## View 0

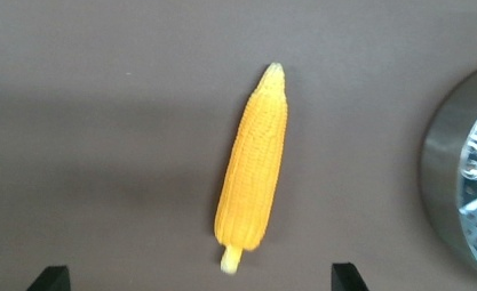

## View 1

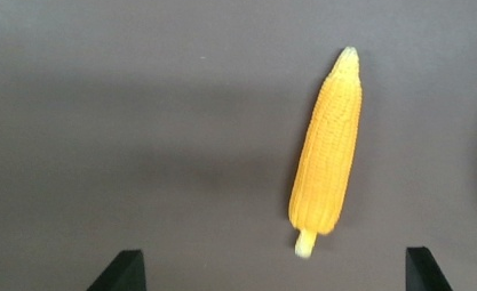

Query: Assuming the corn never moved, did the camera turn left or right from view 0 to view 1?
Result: left
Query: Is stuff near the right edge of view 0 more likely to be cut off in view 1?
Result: yes
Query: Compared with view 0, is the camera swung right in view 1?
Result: no
